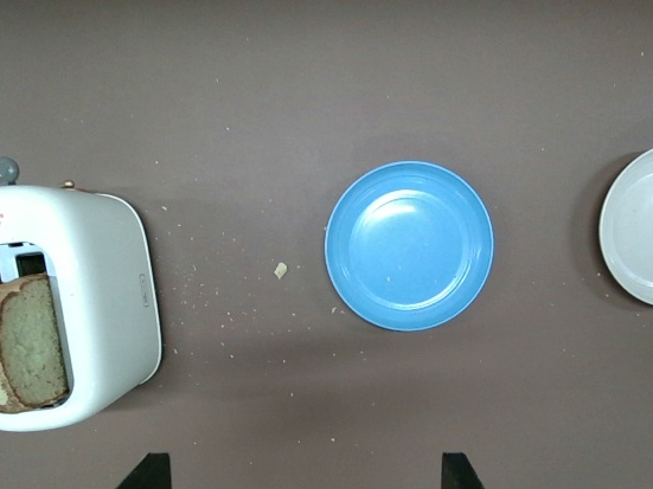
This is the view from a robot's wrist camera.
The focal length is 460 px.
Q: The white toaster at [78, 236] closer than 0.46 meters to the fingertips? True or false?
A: true
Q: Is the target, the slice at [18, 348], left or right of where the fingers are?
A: left
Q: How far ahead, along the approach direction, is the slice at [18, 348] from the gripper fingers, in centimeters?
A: 19.5
